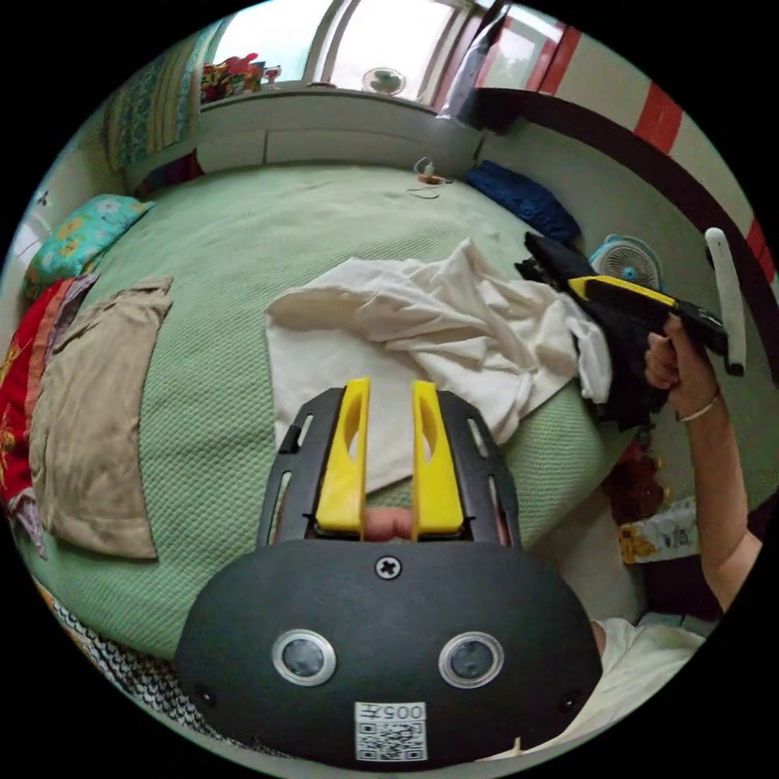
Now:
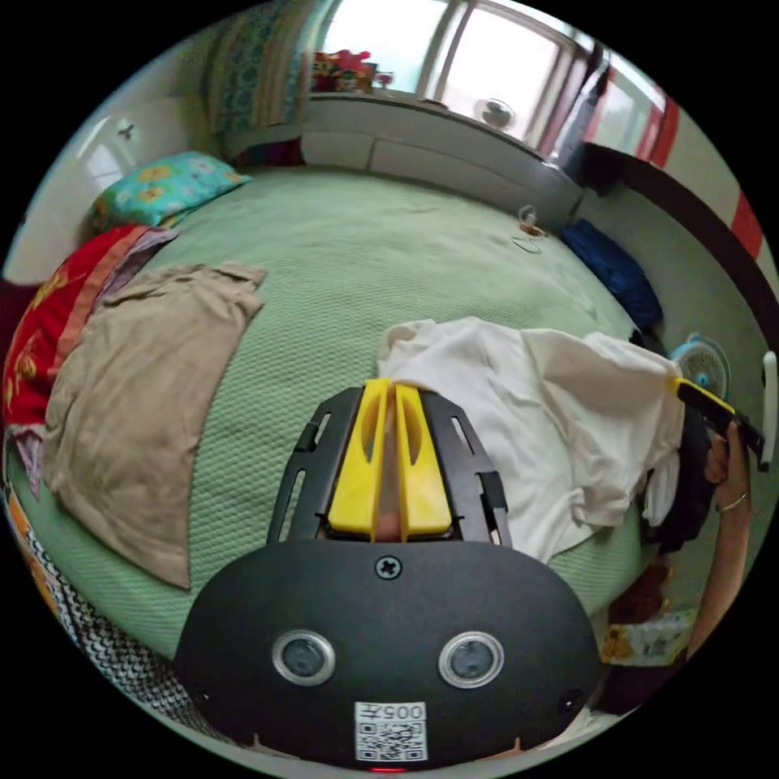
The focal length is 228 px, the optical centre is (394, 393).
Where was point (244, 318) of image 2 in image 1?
[159, 317]
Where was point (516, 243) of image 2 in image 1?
[412, 193]
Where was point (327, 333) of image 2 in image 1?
[224, 306]
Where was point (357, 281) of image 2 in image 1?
[248, 260]
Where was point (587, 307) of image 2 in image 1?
[490, 232]
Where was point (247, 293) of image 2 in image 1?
[159, 297]
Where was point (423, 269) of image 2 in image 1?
[308, 234]
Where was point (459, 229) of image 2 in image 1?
[352, 193]
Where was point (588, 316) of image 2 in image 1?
[490, 239]
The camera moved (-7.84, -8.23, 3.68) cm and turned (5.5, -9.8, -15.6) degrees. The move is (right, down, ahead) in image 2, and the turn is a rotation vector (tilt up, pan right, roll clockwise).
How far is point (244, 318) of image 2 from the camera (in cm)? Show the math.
Match in image 1: (159, 317)
Lens distortion: too large to triangulate
Estimated depth ≈ 26.4 cm
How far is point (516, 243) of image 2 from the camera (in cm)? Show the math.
Match in image 1: (412, 193)
Lens distortion: too large to triangulate
Estimated depth ≈ 76.1 cm
